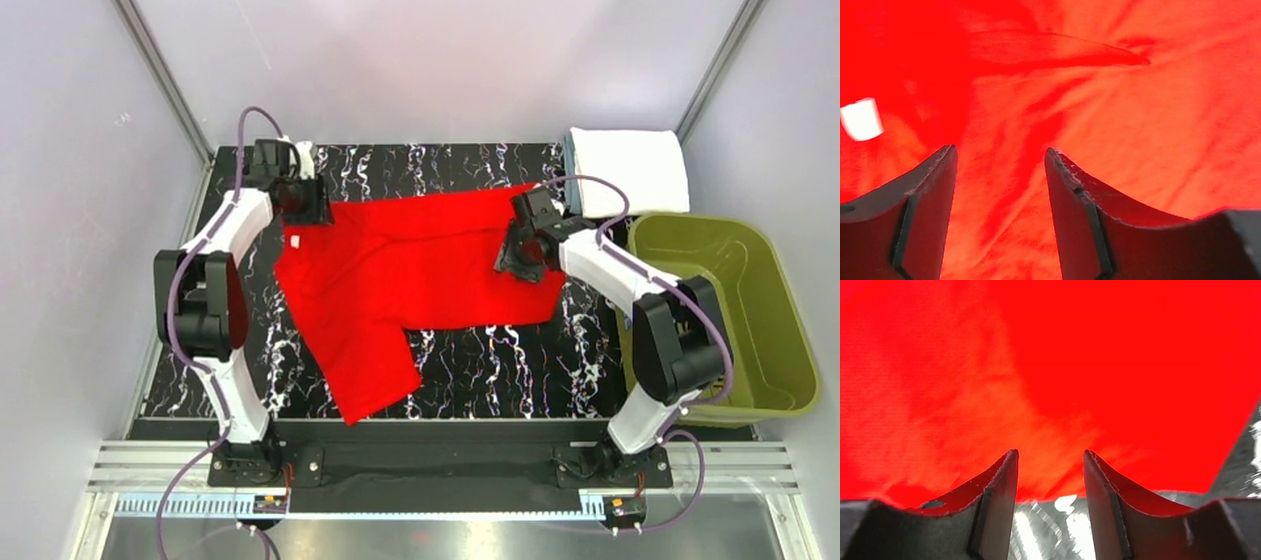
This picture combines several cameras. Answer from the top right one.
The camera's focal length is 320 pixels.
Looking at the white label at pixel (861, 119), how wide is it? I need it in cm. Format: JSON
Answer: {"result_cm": 2.4}
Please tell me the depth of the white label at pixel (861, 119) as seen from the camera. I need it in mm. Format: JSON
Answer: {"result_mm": 220}
